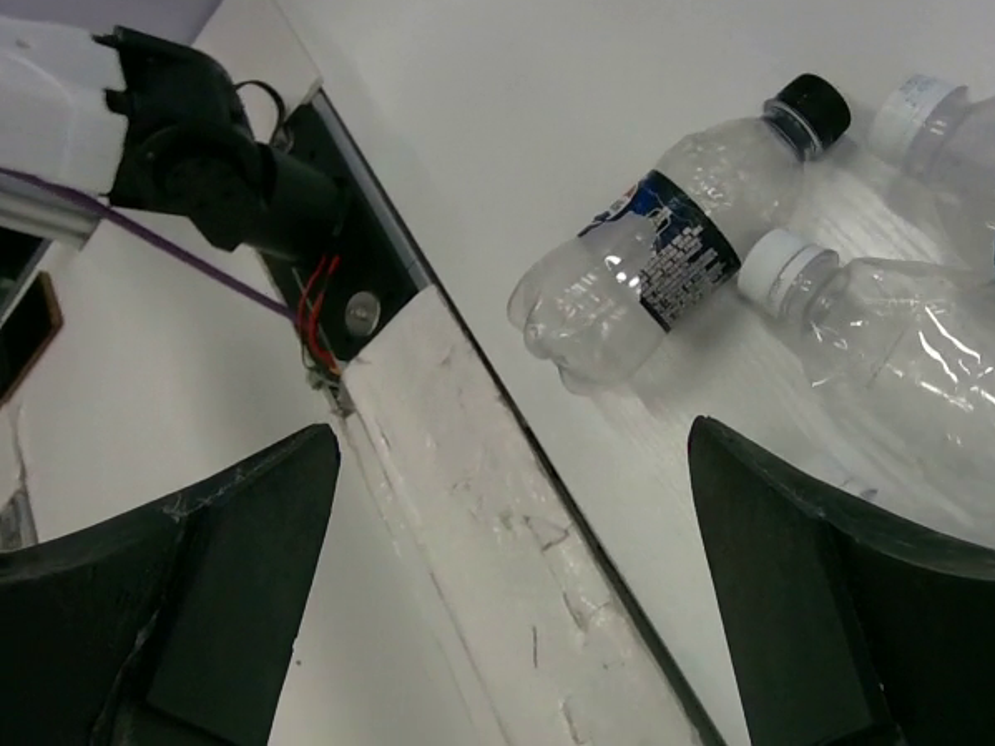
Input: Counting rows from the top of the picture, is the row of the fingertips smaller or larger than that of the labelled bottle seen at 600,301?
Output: The row number is larger for the fingertips.
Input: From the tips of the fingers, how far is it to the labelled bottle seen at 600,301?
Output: 123 mm from the fingertips.
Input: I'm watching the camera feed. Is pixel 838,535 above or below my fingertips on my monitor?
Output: In the image, pixel 838,535 is below the fingertips.
